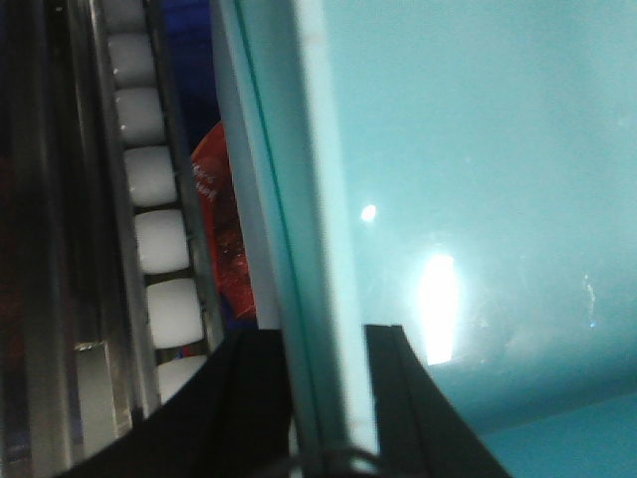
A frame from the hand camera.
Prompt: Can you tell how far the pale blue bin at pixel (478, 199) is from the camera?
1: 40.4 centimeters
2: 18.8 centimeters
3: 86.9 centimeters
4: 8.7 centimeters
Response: 2

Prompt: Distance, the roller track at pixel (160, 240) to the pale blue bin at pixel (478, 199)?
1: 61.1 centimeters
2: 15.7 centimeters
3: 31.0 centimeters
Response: 2

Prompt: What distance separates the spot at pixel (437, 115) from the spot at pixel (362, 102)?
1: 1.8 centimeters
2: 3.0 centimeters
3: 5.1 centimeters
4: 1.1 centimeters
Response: 2

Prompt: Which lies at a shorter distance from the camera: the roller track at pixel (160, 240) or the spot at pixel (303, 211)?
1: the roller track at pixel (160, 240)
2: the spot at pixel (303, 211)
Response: 2

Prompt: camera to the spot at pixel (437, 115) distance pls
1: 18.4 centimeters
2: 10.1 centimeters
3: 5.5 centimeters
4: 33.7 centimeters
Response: 1

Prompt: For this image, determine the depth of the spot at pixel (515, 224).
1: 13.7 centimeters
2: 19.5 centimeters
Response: 2

